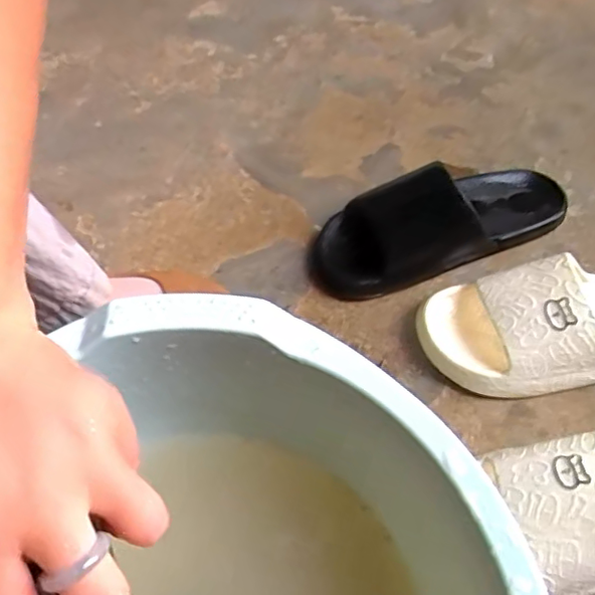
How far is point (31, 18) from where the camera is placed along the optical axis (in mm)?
264

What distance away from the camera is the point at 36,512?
0.202m

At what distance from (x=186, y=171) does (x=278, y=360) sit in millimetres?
360

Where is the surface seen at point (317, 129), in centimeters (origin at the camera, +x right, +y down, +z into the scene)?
(2.3, -19.7, 68.2)

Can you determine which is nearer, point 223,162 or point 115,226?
point 115,226

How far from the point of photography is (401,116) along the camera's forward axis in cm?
69.1

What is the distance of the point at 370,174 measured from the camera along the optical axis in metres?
0.639

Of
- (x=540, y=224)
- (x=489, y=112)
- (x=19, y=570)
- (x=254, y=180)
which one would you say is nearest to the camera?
(x=19, y=570)

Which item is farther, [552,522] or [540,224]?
[540,224]

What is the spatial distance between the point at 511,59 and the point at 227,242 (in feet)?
1.495

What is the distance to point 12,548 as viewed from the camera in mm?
200

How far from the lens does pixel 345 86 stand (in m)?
0.737

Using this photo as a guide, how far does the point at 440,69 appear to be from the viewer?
0.746 metres

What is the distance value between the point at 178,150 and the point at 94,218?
0.448ft

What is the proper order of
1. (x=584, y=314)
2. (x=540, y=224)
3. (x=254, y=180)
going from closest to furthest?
(x=584, y=314)
(x=540, y=224)
(x=254, y=180)

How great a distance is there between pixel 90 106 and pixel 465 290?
48.5cm

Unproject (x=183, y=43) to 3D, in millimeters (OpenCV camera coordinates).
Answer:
(-150, -334, 768)

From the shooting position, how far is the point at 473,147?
25.42 inches

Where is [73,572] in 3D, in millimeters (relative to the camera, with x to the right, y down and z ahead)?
(-77, 95, 201)

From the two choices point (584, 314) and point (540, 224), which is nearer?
point (584, 314)

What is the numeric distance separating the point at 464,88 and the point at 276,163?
269 millimetres

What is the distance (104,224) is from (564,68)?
60.6 centimetres

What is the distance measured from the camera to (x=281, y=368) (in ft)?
1.148
